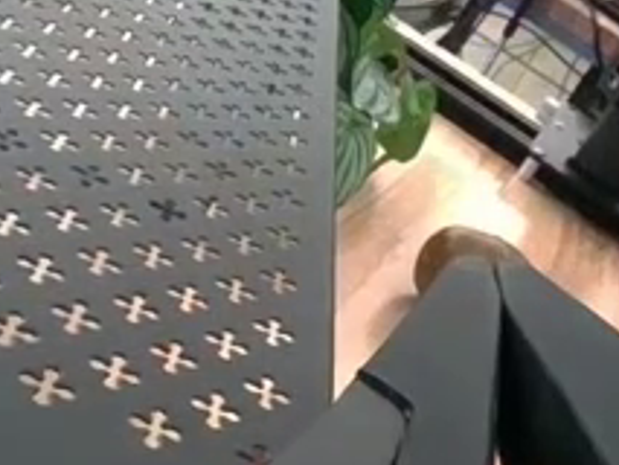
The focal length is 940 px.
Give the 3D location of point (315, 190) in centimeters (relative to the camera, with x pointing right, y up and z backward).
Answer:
(0.2, 0.9, -20.4)

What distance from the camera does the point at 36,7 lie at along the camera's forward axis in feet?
0.693

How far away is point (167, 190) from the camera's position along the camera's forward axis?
175 mm

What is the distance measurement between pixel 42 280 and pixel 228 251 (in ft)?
0.122

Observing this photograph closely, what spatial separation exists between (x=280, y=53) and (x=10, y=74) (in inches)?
3.60

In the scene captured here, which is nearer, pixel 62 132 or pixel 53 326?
pixel 53 326

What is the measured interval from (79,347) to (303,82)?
0.416ft

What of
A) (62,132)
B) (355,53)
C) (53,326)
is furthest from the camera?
(355,53)

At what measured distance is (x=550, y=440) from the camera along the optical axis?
0.242ft

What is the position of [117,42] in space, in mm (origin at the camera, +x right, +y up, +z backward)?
(-42, 43, -213)

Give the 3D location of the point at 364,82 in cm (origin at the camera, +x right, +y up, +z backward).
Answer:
(2.8, 7.3, -45.3)

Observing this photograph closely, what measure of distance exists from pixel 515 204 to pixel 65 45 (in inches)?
18.22

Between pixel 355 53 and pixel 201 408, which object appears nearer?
pixel 201 408

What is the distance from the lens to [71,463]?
0.121 m

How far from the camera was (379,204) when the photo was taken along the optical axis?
529mm

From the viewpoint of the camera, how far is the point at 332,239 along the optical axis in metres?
0.193

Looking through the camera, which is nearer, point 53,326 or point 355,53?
point 53,326

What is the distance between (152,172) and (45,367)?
0.055m

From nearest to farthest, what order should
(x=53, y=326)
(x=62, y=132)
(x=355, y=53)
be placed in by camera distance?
(x=53, y=326)
(x=62, y=132)
(x=355, y=53)

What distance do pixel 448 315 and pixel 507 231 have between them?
0.510 m

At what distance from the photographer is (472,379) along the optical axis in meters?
0.076

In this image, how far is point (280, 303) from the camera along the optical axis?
0.545 ft

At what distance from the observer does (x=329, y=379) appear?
0.158 m
